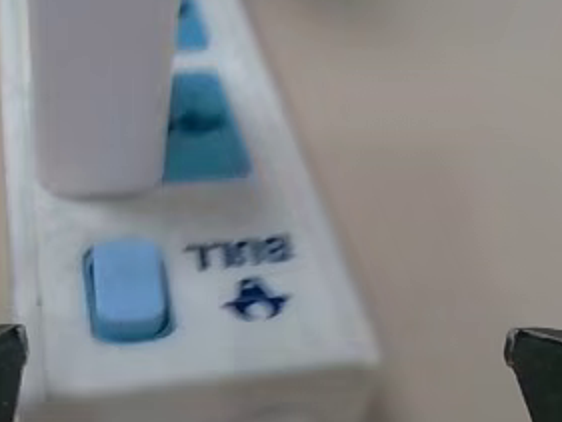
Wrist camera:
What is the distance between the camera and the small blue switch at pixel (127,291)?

The camera is 12.5cm from the small blue switch at pixel (127,291).

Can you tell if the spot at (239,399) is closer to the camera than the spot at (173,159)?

Yes.

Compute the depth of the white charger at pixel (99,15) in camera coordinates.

Its depth is about 12.0cm.

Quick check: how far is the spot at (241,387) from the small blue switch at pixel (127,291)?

roughly 2.4cm

